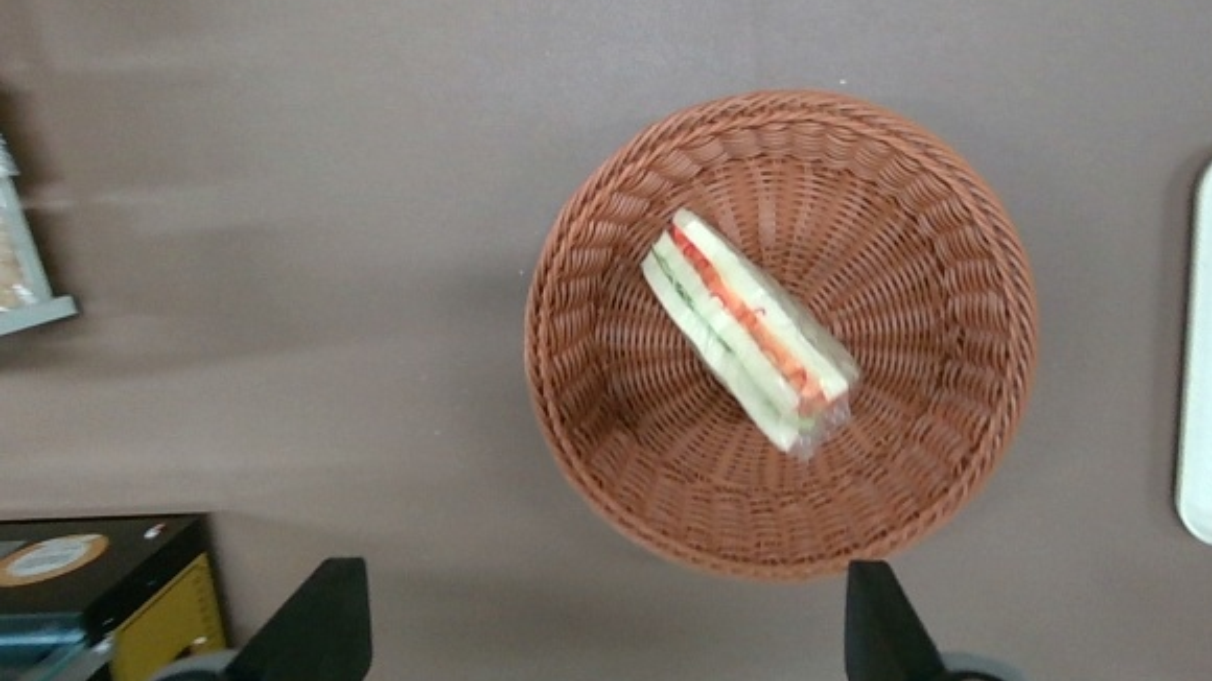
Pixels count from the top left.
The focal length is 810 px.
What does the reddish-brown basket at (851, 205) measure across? 28.9 cm
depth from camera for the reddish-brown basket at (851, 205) 48.3 cm
